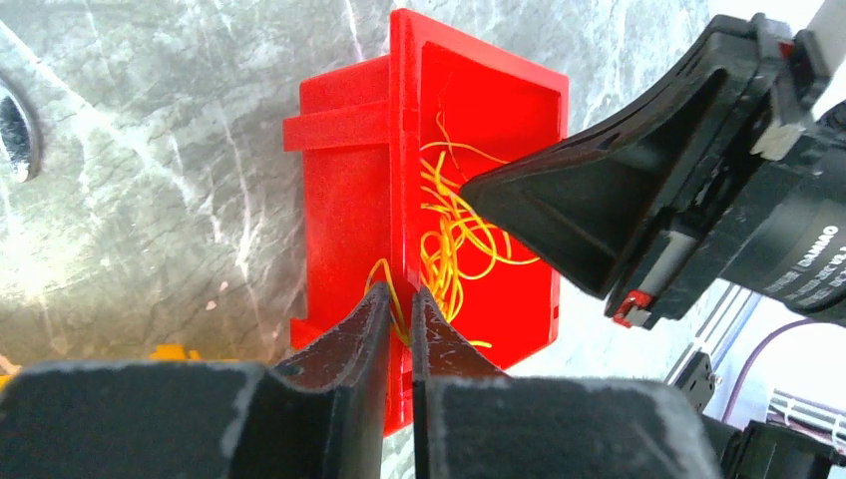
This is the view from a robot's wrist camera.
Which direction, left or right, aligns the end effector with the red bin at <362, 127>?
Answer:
left
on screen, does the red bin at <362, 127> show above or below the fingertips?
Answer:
above
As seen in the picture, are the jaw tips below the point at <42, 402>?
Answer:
no
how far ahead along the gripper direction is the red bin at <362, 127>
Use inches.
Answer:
2.1
